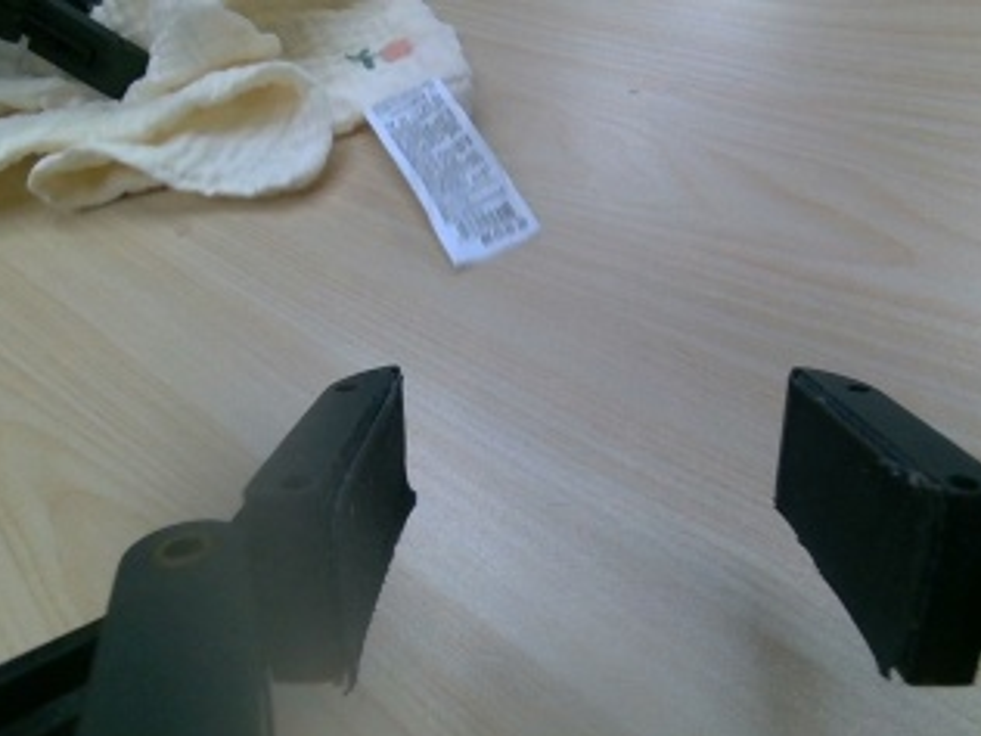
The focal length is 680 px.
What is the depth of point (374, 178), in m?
0.226
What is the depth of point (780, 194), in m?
0.190
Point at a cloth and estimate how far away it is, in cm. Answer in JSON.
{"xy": [271, 69], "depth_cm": 23.5}
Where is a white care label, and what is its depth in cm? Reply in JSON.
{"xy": [482, 218], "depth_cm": 20.3}
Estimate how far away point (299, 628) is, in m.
0.067
